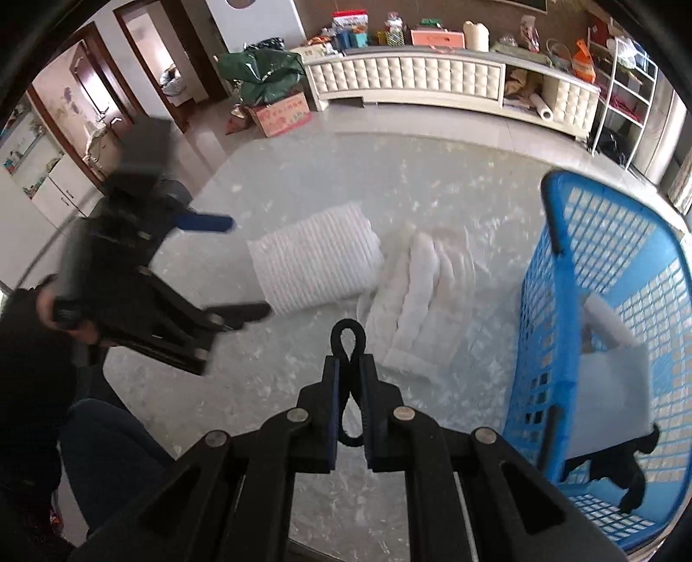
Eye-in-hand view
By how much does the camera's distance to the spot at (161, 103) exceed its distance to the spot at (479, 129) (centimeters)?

62.1 cm

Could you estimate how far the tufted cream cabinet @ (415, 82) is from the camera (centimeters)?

105.4 cm

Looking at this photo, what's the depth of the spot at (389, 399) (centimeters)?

8.7 cm

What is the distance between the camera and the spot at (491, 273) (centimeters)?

25.5 cm

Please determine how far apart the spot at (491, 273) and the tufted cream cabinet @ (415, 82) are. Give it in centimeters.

138.7 cm

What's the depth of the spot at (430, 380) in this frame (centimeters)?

21.6 cm

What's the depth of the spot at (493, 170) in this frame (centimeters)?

32.4 cm

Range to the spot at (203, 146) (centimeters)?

165.9 cm

